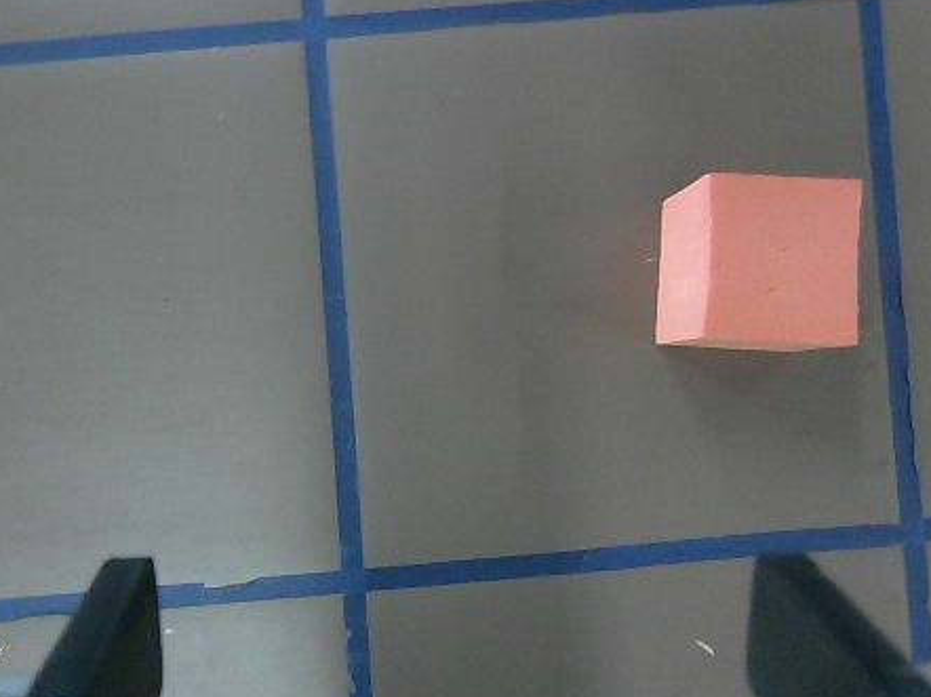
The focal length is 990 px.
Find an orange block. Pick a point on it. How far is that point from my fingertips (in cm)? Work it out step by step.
Where the fingertips would meet: at (453, 583), depth ≈ 15.9 cm
Orange block: at (759, 251), depth ≈ 37.5 cm
Ahead = object depth - fingertip depth = 37.5 - 15.9 = 21.6 cm
Right of the fingertips ≈ 13.2 cm
Down from the fingertips ≈ -7.4 cm
Total distance = sqrt(ahead^2 + right^2 + down^2) = sqrt(21.6^2 + 13.2^2 + (-7.4)^2) = 26.4 cm
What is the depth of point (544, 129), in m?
0.437
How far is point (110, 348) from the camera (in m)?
0.435
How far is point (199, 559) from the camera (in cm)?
43.1
